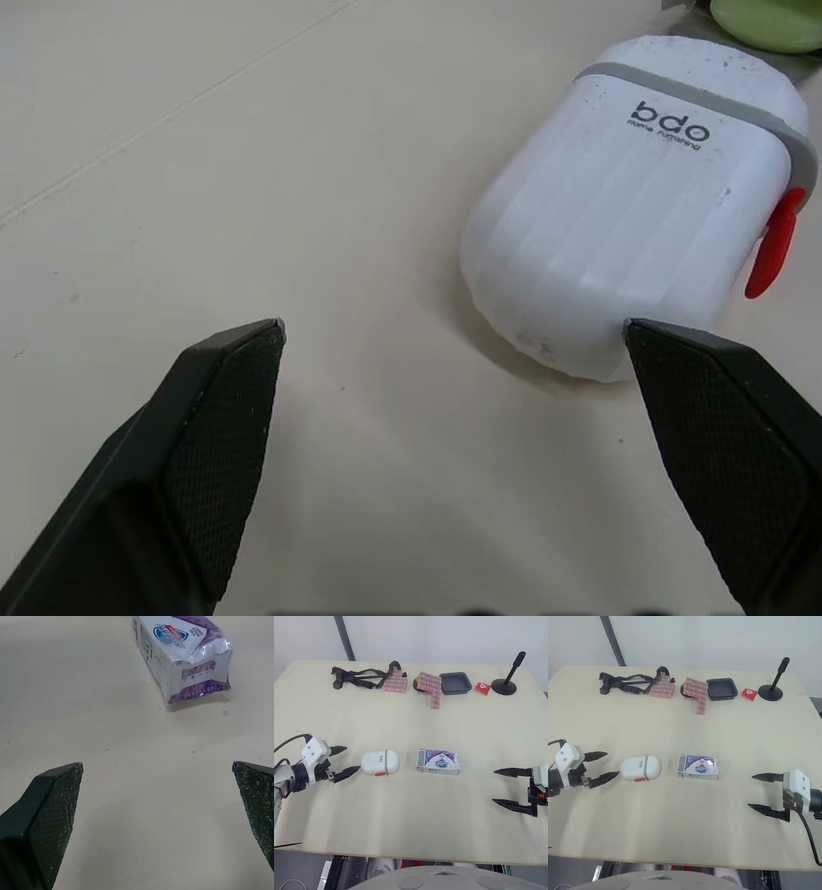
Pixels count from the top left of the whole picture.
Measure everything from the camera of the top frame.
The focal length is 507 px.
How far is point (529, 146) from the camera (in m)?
0.135
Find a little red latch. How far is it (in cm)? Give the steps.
Location: (772, 243)
Opposite edges: (756, 297), (794, 189)
Apparent size = √((794 − 756)² + (297 − 189)²) = 114 px
True size ≈ 3.1 cm
Distance from the camera = focal length × true size / apparent size = 507 × 3.1 / 114 = 13.8 cm
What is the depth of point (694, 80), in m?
0.138
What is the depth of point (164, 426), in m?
0.062
